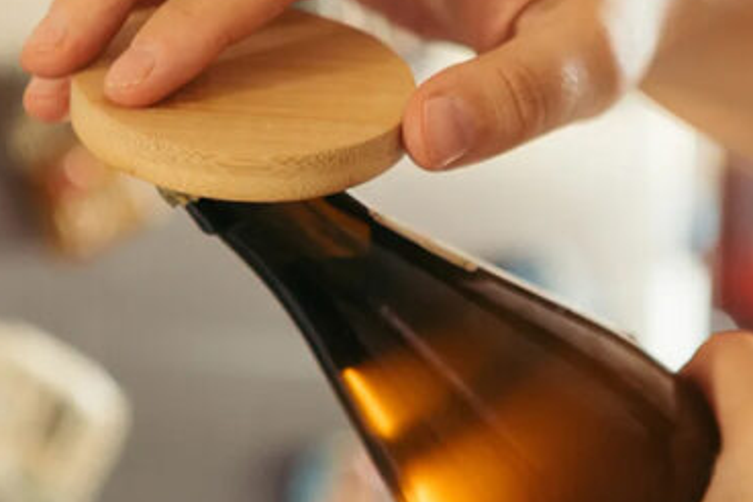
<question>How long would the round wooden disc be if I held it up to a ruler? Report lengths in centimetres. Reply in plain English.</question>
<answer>Probably 6.8 cm.</answer>
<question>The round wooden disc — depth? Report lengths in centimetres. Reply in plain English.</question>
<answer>It's roughly 48.8 cm from the lens.</answer>
